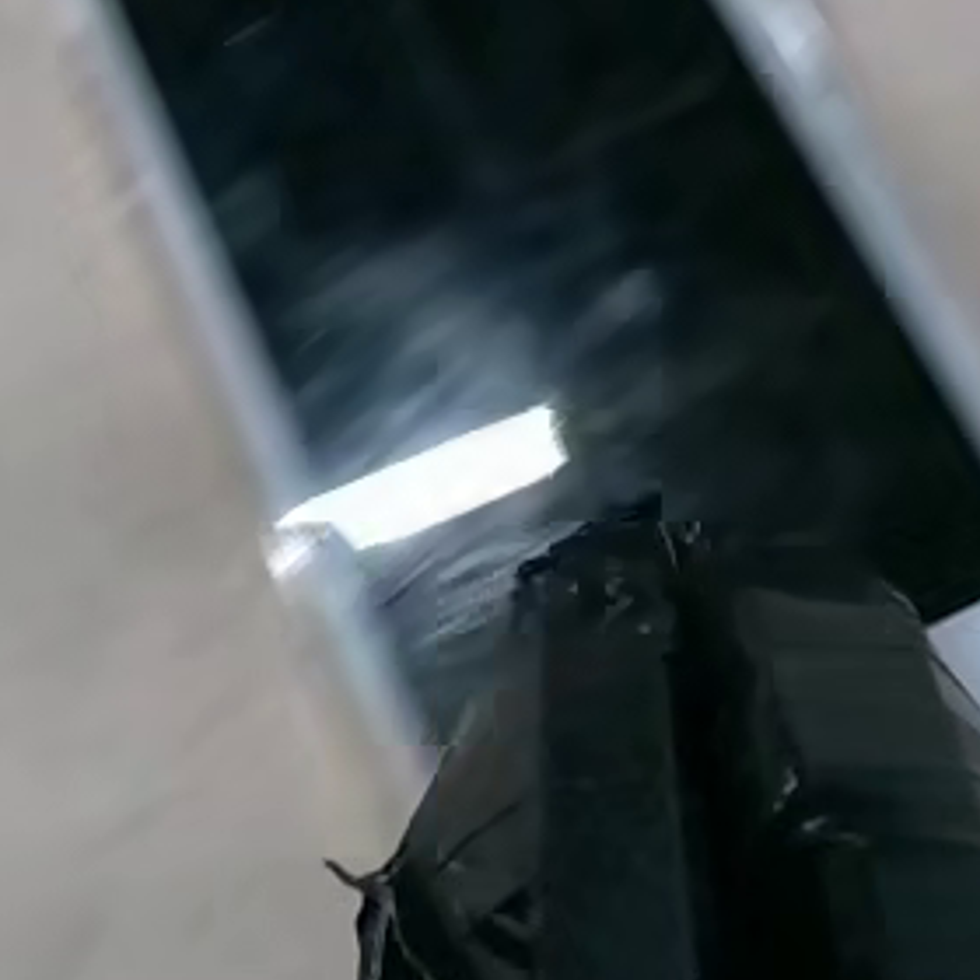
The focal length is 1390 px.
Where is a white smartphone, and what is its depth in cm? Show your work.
Position in the image: (537, 239)
Edge pixels: (261, 473), (867, 145)
Size in pixels = sqrt((867 - 261)^2 + (473 - 145)^2) = 689 px
True size ≈ 5.7 cm
Depth = focal length * true size / size in pixels = 1390 * 5.7 / 689 = 11.5 cm
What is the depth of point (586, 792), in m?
0.06
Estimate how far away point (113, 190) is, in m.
0.12
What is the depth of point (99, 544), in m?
0.11
